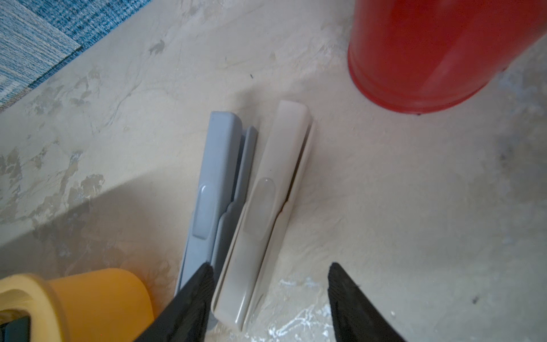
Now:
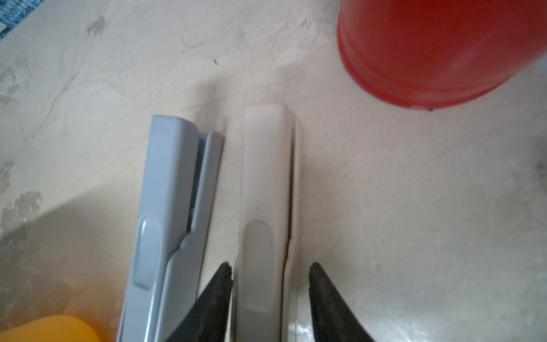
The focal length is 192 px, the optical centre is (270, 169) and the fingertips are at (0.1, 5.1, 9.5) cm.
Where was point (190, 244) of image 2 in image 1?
[233, 210]
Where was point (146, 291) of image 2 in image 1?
[203, 241]
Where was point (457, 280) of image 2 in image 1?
[438, 244]
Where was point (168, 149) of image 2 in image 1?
[223, 136]
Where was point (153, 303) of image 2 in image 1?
[208, 250]
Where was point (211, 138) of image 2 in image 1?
[249, 131]
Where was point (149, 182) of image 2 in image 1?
[207, 160]
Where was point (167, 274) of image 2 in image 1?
[218, 229]
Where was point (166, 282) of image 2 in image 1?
[217, 235]
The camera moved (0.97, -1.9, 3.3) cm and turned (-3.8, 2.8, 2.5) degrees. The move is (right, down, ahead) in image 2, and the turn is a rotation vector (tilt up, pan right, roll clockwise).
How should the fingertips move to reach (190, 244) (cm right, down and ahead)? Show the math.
In image 1: (233, 210)
Lens distortion: small
Corrected for the turn = (233, 210) rotated by (3.8, -2.8, -2.5) degrees = (225, 199)
Shift in y = 199 - 244 = -45 px
Pixels from centre = 199 - 169 = 30 px
Depth = (focal length * move down - pixels from centre * move ahead) / shift = (192 * (-1.9) - 30 * 3.3) / (-45) = (-364.8 - 99) / (-45) = -463.8 / (-45) = 10.3 cm
Right of the camera ~ -4.3 cm
Down from the camera ~ 3.7 cm
Offset = (right, down, depth) - fingertips = (-4.3, 3.7, 10.3) - (0.1, 5.1, 9.5) = (-4.4, -1.4, 0.8) cm
Between the fingers? maybe
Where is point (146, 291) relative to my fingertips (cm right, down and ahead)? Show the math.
In image 1: (203, 241)
Lens distortion: small
Corrected for the turn = (203, 241) rotated by (3.8, -2.8, -2.5) degrees = (197, 231)
Shift in y = 231 - 291 = -60 px
Pixels from centre = 231 - 169 = 62 px
Depth = (focal length * move down - pixels from centre * move ahead) / shift = (192 * (-1.9) - 62 * 3.3) / (-60) = (-364.8 - 204.6) / (-60) = -569.4 / (-60) = 9.5 cm
Right of the camera ~ -6.1 cm
Down from the camera ~ 5.6 cm
Offset = (right, down, depth) - fingertips = (-6.1, 5.6, 9.5) - (0.1, 5.1, 9.5) = (-6.2, 0.5, 0.0) cm
Between the fingers? no
